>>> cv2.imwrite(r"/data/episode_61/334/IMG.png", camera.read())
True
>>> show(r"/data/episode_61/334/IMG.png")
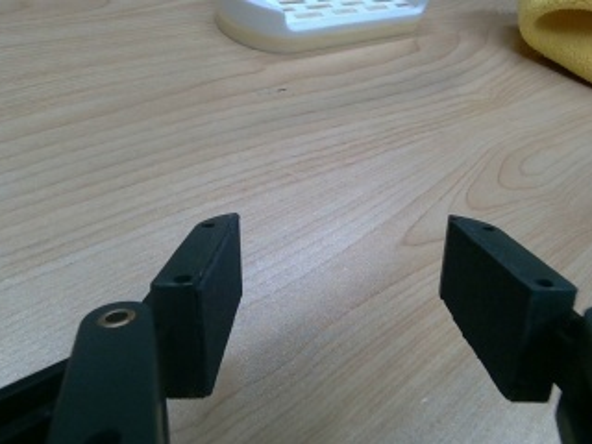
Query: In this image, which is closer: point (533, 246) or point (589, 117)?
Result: point (533, 246)
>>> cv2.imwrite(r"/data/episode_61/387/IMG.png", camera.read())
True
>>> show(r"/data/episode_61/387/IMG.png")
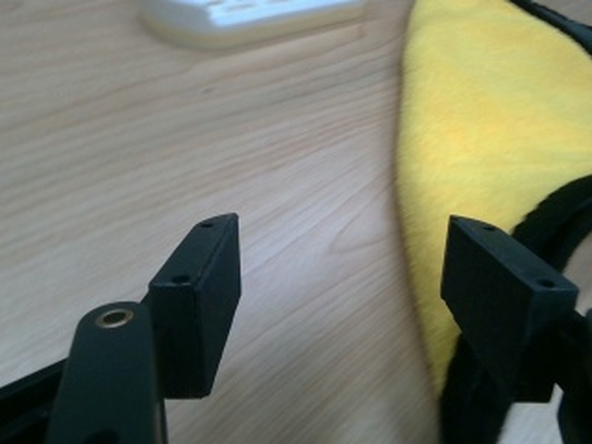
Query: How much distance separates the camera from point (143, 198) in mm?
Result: 154 mm
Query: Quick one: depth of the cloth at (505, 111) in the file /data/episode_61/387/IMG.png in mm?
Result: 226 mm
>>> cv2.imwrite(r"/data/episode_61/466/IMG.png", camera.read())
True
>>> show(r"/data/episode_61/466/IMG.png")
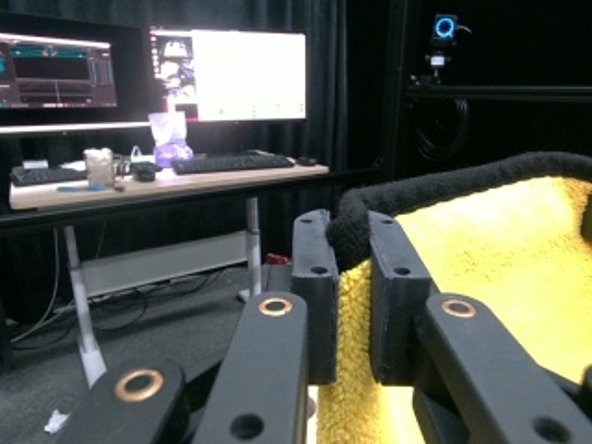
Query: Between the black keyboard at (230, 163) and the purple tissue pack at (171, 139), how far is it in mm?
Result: 249 mm
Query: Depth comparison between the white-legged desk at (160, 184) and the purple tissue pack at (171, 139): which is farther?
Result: the purple tissue pack
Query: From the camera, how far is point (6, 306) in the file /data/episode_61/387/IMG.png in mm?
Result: 120 mm
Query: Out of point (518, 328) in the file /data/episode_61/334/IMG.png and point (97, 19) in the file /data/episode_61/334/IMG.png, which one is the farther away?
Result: point (97, 19) in the file /data/episode_61/334/IMG.png
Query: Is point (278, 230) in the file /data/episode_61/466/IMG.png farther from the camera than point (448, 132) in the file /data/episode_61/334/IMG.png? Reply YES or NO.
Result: YES
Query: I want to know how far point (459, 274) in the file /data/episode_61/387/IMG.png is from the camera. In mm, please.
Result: 93 mm
